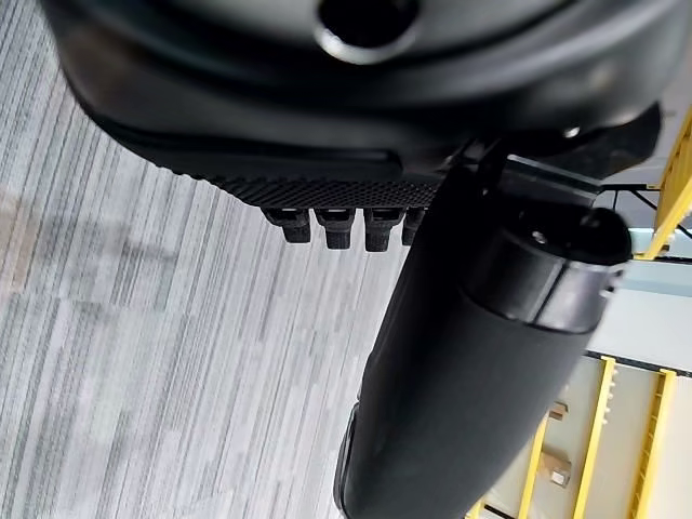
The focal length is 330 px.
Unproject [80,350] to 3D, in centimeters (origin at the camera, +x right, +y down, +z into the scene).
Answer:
(-48.0, 12.7, 55.5)

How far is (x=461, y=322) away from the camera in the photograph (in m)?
0.066

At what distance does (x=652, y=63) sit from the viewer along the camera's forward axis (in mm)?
41

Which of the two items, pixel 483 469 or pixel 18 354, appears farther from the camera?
pixel 18 354

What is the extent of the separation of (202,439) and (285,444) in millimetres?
312

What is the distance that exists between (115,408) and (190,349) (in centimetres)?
16.1

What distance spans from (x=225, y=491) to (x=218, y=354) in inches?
14.93

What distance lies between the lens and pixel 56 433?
1.782 feet

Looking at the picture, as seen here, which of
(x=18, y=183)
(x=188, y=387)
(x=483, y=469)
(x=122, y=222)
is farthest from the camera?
(x=188, y=387)

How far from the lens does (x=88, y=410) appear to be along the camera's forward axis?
57.8 centimetres

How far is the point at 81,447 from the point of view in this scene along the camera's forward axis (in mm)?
577

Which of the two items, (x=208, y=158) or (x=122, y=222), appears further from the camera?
(x=122, y=222)

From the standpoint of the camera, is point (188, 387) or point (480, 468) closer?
point (480, 468)

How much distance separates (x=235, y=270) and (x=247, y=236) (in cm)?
8.7

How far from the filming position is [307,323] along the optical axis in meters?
1.015

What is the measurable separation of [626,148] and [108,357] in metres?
0.754

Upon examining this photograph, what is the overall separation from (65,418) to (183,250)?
0.345 m

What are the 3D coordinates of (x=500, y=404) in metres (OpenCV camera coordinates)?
(0.030, 0.029, 0.073)

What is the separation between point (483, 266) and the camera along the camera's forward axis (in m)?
0.060

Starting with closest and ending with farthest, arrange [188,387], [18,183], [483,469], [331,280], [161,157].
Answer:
[161,157], [483,469], [18,183], [188,387], [331,280]

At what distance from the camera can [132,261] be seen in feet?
1.944

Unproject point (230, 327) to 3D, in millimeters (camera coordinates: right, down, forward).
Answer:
(-316, 124, 788)

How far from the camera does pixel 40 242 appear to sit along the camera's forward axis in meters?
0.488
